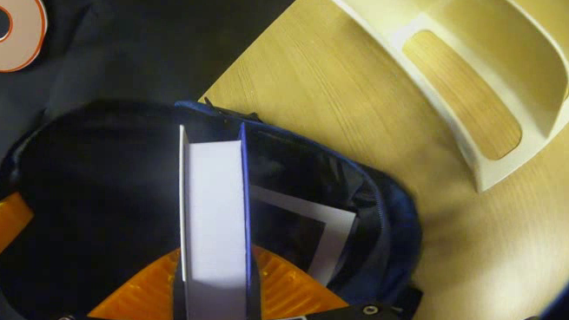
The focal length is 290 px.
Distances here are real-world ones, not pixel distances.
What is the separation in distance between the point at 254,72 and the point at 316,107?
0.166 metres

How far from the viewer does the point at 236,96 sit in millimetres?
506

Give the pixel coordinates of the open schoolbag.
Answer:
[385, 218]

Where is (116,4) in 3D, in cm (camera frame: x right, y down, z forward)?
(-22.7, -25.5, 29.7)

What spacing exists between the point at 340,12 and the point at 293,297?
16.11 inches

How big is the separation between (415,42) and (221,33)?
30.4 centimetres

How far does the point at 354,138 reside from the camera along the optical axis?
0.330 metres

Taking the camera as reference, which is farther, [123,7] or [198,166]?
[123,7]

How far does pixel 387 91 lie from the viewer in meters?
0.305

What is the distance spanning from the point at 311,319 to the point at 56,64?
0.539 meters

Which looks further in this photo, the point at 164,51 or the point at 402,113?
the point at 164,51

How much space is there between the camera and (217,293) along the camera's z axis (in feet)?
0.373

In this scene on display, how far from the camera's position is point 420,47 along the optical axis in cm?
28.3

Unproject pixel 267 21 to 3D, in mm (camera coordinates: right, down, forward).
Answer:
(-16, -261, 426)

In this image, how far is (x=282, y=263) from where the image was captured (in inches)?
5.06

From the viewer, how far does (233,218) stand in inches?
5.22

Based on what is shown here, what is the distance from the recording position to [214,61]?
1.503 ft

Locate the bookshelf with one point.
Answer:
(472, 10)
